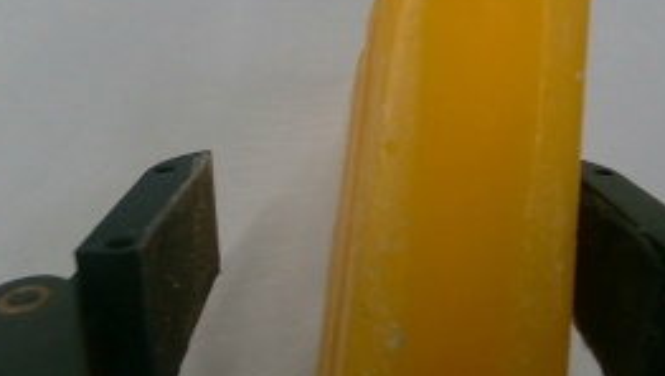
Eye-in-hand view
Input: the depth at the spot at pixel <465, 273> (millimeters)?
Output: 69 mm.
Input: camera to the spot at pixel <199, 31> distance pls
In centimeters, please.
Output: 15 cm.
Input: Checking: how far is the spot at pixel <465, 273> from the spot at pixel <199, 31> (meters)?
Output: 0.11 m.
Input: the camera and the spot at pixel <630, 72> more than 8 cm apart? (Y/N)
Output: Y.
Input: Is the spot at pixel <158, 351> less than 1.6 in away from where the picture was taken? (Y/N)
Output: N.
